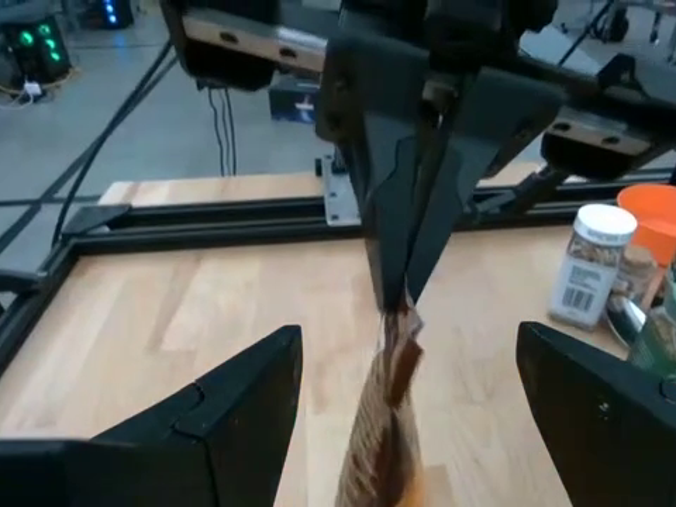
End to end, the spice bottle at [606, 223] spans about 108mm.
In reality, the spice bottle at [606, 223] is 43mm wide.
